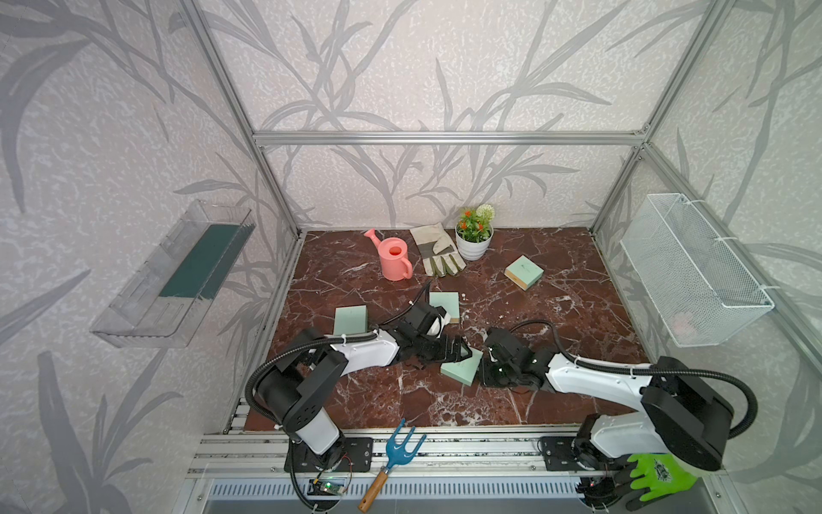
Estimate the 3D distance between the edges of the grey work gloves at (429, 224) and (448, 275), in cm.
24.3
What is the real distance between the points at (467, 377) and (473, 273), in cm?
37.8
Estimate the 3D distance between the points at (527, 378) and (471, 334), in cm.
32.9
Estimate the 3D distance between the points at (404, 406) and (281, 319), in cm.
47.6
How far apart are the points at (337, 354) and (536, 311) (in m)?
0.705
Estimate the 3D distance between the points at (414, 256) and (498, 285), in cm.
31.6
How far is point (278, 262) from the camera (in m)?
1.164
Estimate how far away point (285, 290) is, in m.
1.086
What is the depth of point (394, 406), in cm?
82.6
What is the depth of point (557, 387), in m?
0.598
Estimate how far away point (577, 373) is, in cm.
55.8
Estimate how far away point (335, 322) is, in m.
0.944
